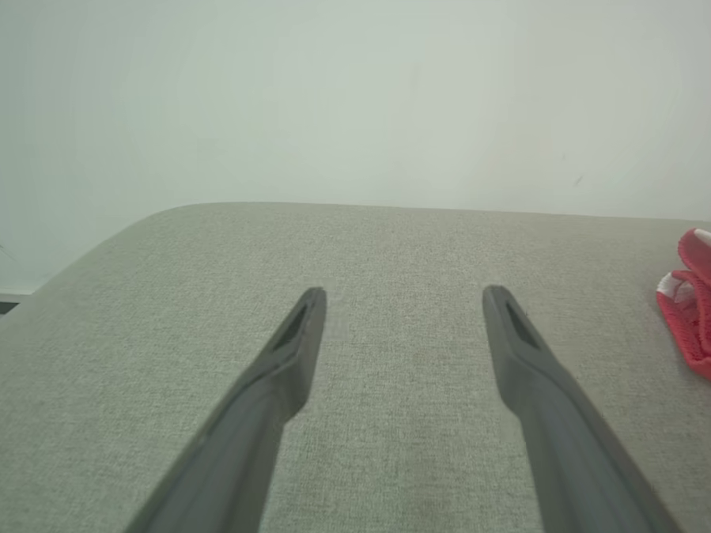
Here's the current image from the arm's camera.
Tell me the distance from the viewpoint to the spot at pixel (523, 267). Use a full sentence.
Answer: The camera is separated from the spot at pixel (523, 267) by 31.7 centimeters.
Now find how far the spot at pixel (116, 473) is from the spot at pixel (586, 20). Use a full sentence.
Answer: A string stretched from the spot at pixel (586, 20) to the spot at pixel (116, 473) would measure 68.4 centimeters.
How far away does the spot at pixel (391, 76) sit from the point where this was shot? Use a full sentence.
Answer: The spot at pixel (391, 76) sits 56.6 centimeters from the camera.
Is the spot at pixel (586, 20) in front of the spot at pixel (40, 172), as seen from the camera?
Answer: Yes.
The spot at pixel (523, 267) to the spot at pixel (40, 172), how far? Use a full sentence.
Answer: From the spot at pixel (523, 267) to the spot at pixel (40, 172) it is 81.4 centimeters.
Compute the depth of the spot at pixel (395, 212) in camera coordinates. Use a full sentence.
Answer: The distance between the lens and the spot at pixel (395, 212) is 44.4 centimeters.
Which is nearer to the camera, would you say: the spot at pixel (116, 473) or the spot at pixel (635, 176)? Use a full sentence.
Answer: In the depth comparison of the spot at pixel (116, 473) and the spot at pixel (635, 176), the closer one is the spot at pixel (116, 473).
